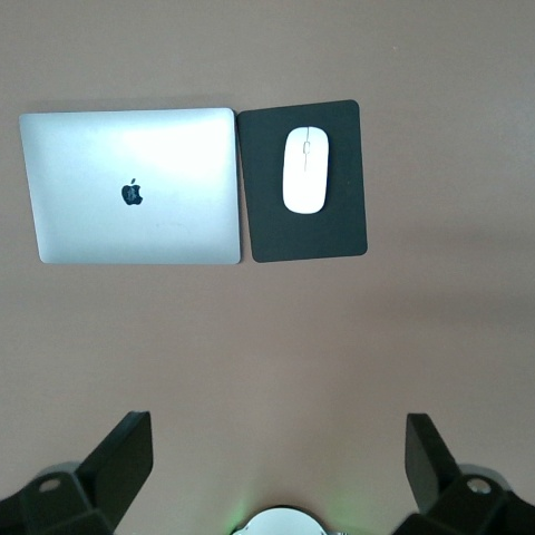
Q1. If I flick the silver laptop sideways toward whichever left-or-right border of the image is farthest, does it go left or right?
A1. right

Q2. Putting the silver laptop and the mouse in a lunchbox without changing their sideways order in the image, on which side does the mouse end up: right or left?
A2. right

